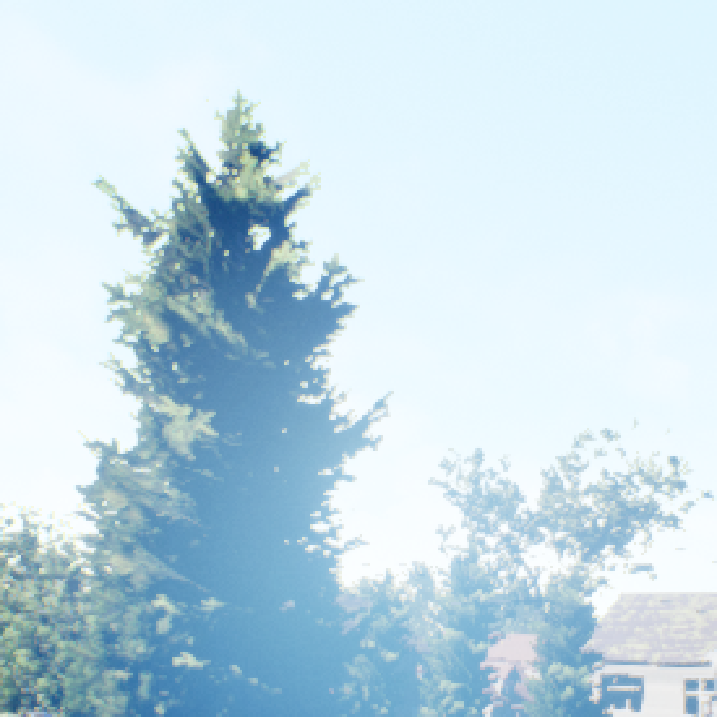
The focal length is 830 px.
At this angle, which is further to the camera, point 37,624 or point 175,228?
point 37,624

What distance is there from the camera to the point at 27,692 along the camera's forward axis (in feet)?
217

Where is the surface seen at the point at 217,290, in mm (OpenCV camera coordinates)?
(-2328, -1033, 15535)

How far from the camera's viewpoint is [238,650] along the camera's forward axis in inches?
598

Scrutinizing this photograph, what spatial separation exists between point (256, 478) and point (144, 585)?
262cm

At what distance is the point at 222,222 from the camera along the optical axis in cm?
1642

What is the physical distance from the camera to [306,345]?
655 inches

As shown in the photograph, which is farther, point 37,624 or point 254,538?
point 37,624

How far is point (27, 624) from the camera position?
6838 cm

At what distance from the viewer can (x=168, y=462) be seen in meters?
14.4

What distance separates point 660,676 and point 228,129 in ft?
115

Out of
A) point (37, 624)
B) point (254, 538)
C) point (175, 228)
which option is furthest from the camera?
point (37, 624)

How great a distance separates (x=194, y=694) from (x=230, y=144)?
10.1 metres

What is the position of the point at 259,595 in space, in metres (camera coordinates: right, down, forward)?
(-1.65, 4.14, 14.26)

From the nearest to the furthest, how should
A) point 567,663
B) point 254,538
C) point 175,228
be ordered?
point 254,538 < point 175,228 < point 567,663

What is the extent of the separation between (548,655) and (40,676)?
49.4 m

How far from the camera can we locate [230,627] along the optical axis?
1394 cm

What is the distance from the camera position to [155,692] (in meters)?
13.7

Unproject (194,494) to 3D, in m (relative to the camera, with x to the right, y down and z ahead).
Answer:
(-2.80, 2.50, 15.13)

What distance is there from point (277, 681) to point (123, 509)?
174 inches

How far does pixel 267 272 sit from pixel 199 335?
156 centimetres

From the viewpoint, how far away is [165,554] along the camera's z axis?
50.5ft

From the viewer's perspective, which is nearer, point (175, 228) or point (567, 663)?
point (175, 228)
